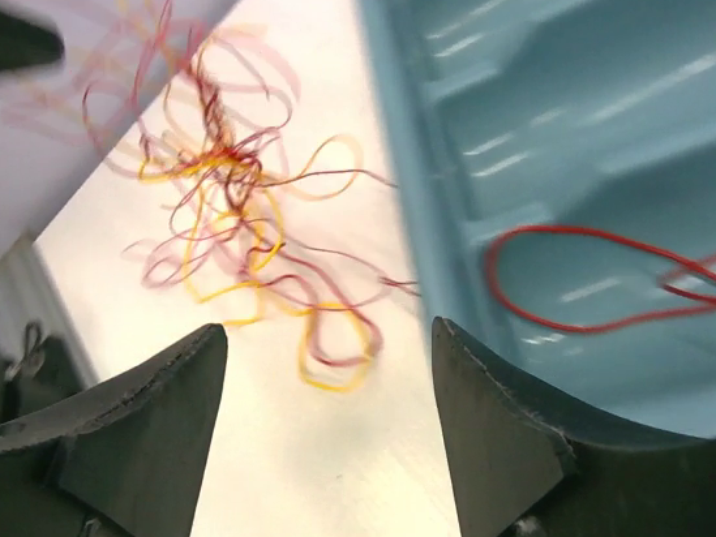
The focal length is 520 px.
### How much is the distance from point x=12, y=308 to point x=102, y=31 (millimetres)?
337mm

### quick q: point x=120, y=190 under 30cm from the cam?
No

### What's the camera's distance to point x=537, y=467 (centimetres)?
6.8cm

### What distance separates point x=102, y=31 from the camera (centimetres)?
57.8cm

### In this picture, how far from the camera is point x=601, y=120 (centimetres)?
34.1cm

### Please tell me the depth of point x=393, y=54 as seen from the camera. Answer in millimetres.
340mm

